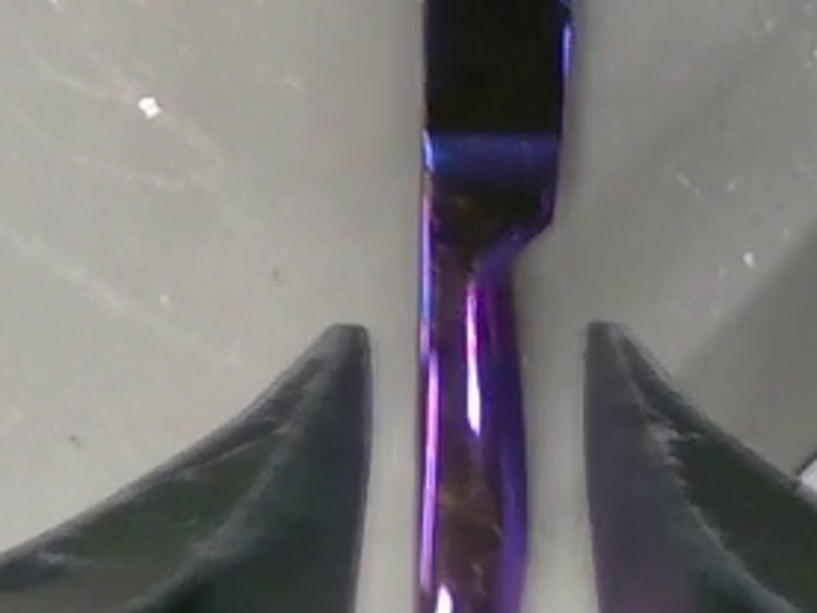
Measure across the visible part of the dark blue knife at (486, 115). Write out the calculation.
True size ~ 1.9 cm
Endpoints: (426, 115), (565, 115)
Size in the image = 565 - 426 = 139 px
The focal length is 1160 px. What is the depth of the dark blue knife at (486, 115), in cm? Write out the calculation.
Distance = focal length * true size / size in the image = 1160 * 1.9 / 139 = 15.9 cm
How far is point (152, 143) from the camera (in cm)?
16.1
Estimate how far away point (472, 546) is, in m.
0.184
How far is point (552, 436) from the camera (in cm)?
17.9
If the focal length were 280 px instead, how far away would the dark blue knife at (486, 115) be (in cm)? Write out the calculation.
Distance = focal length * true size / size in the image = 280 * 1.9 / 139 = 3.8 cm
